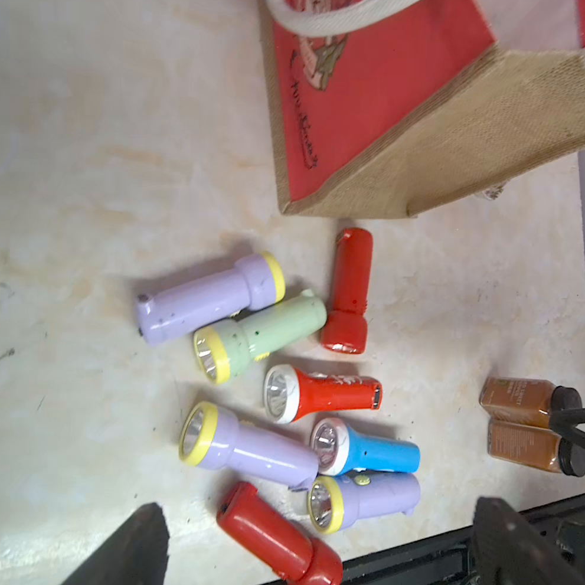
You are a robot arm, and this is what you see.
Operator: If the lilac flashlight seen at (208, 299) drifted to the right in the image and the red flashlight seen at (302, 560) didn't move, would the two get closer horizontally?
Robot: yes
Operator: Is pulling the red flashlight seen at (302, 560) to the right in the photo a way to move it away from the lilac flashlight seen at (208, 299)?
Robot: yes
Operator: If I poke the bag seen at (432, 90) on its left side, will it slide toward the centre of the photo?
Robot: no
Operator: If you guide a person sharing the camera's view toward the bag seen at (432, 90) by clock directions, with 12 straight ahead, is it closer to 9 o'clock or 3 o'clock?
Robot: 3 o'clock
